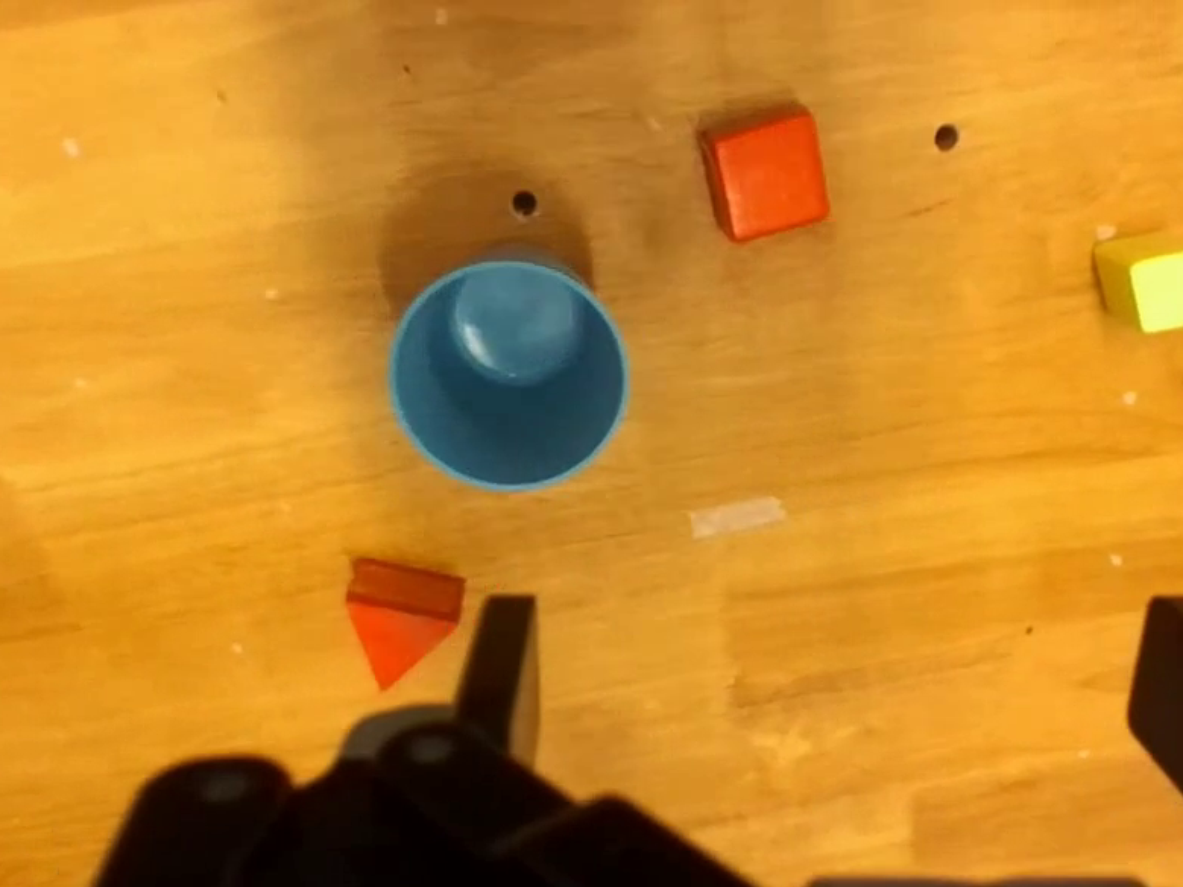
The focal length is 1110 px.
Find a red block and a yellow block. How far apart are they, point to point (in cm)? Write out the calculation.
Red block: at (772, 175), depth ≈ 41.5 cm
Yellow block: at (1171, 289), depth ≈ 44.4 cm
Offset in the image plane ≈ 16.6 cm
Depth offset = 44.4 - 41.5 = 2.9 cm
Total distance = sqrt(offset in the image plane^2 + depth offset^2) = sqrt(16.6^2 + 2.9^2) = 16.9 cm
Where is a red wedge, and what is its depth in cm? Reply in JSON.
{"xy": [404, 615], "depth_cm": 48.2}
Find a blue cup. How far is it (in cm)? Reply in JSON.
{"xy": [509, 375], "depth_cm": 46.9}
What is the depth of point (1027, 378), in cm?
49.2
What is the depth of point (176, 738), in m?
0.545
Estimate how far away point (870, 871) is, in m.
0.602
